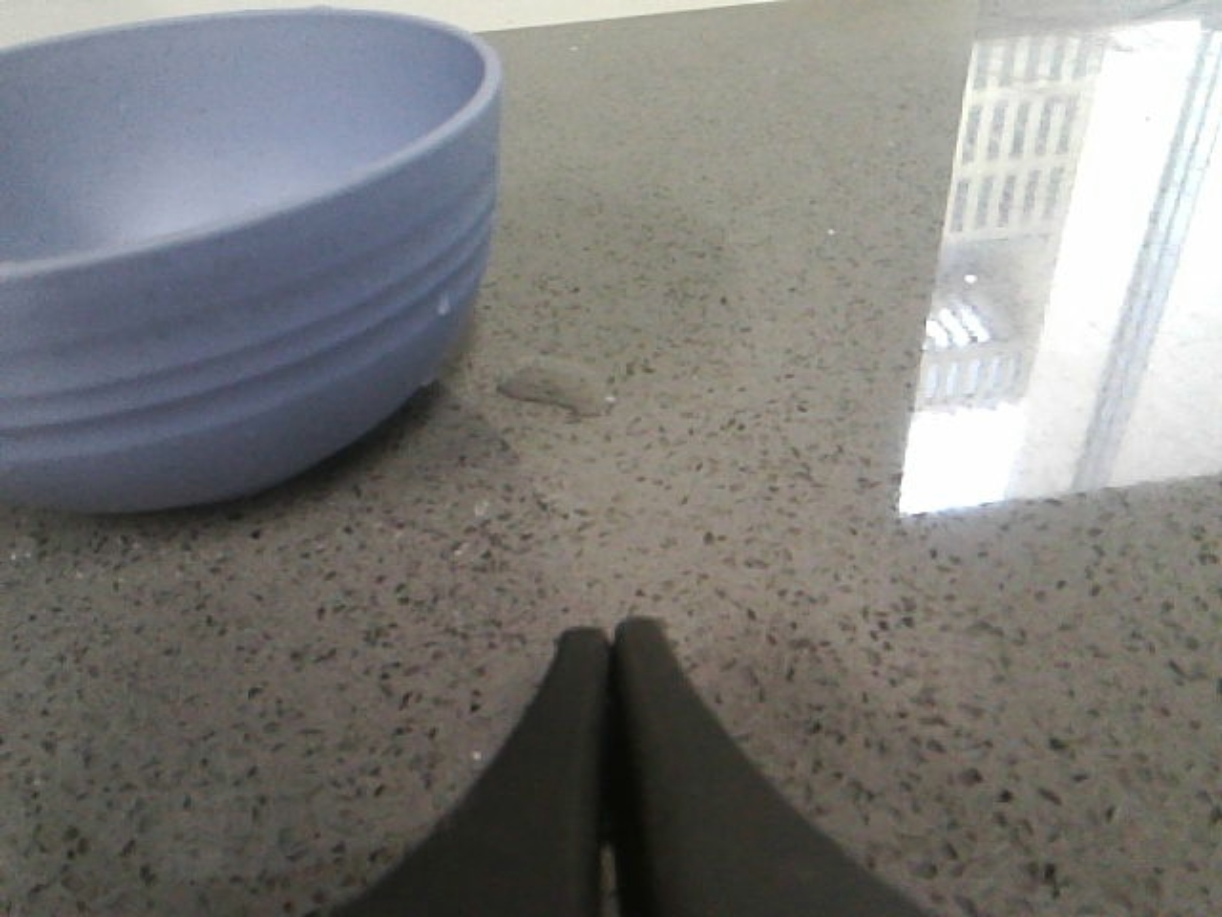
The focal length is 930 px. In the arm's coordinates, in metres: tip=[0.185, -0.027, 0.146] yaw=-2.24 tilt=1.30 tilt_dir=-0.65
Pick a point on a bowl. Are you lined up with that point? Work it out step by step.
Bowl: pixel (230, 249)
Going straight down, the gripper lands at: (646, 835)
Error right in the picture ~ -0.051 m
Error up in the picture ~ 0.052 m
Picture right, in the arm's axes = (cos(yaw), sin(yaw)) = (cos(-2.24), sin(-2.24)) = (-0.620, -0.784)
Picture up, in the arm's axes = (-sin(yaw), cos(yaw)) = (0.784, -0.620)
Move = error right * picture right + error up * picture up = -0.051 * (-0.620, -0.784) + 0.052 * (0.784, -0.620) = (0.072, 0.008) m
Goal = tip + move = (0.185, -0.027) + (0.072, 0.008) = (0.257, -0.019) m
Distance to move = sqrt(0.072**2 + 0.008**2) = 0.072 m
Lined up (within 0.02 m)? 0.072 >= 0.02, so no
